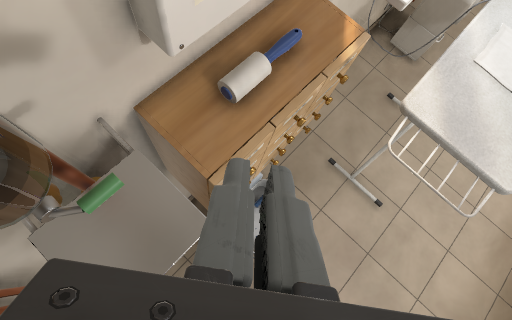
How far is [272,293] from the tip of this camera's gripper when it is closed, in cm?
9.0

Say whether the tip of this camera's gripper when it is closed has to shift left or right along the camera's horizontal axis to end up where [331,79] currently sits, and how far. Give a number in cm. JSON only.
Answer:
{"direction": "right", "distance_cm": 17.9}

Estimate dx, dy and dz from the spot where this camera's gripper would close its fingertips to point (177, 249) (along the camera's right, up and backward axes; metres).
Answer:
(-0.119, -0.123, -0.300)

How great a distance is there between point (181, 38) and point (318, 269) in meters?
0.390

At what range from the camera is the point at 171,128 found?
561mm

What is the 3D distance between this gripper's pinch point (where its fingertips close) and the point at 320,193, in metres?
1.552

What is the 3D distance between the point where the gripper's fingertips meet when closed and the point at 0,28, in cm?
32.6

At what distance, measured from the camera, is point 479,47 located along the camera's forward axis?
0.946 metres

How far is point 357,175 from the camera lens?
67.52 inches

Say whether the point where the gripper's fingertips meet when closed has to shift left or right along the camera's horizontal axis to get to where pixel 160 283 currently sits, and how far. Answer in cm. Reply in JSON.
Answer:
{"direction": "left", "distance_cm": 1.9}

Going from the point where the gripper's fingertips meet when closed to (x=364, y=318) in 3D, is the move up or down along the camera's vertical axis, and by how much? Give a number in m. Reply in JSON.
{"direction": "down", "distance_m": 0.021}

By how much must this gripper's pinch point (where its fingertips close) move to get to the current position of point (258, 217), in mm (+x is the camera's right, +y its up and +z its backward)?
(13, -282, -1378)

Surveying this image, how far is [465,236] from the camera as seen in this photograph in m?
1.680

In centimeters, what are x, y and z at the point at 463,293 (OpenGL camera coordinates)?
(109.5, -70.5, -157.7)

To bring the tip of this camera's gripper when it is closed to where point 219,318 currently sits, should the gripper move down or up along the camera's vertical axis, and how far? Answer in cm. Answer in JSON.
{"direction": "down", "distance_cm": 1.7}

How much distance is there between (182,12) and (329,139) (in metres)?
1.494

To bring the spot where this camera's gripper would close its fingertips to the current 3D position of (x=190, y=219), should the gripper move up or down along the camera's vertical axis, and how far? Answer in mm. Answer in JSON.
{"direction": "down", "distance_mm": 80}

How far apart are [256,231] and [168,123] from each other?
1051mm

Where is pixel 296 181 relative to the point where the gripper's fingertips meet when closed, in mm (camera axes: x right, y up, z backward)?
(225, -106, -1505)

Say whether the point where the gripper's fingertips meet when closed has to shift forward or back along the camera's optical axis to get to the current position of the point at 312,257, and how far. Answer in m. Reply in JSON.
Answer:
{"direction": "back", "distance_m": 0.061}
